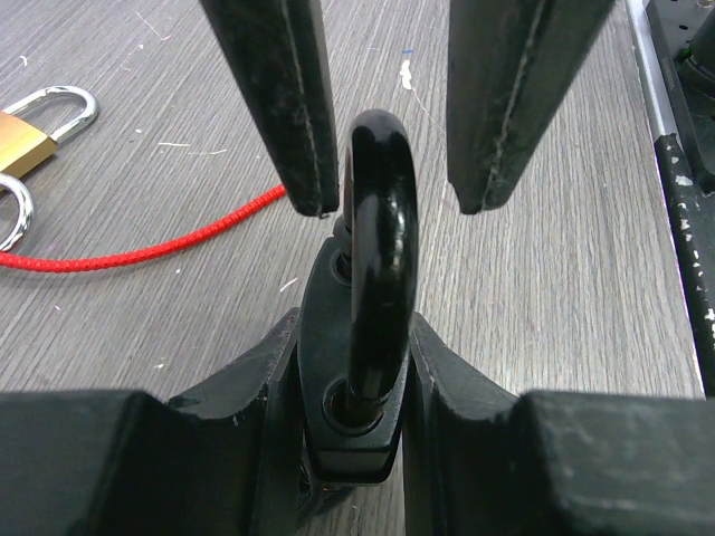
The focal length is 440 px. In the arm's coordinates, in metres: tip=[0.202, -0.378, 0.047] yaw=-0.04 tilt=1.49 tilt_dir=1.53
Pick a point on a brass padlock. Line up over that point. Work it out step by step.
Brass padlock: pixel (26, 145)
Spot straight below the gripper: (351, 319)
Offset right in the picture ≈ -0.165 m
Offset up in the picture ≈ 0.104 m
Picture right, in the arm's axes = (cos(yaw), sin(yaw)) = (cos(-0.04), sin(-0.04)) = (0.999, -0.040)
Picture up, in the arm's axes = (-sin(yaw), cos(yaw)) = (0.040, 0.999)
Move = offset right × picture right + offset up × picture up = -0.165 × (0.999, -0.040) + 0.104 × (0.040, 0.999) = (-0.161, 0.110) m
New position = tip + move = (0.202, -0.378) + (-0.161, 0.110) = (0.041, -0.268) m
Length of the move = √((-0.161)² + 0.110²) = 0.195 m
Lined up to begin with (within 0.02 m)? 0.195 ≥ 0.02, so no
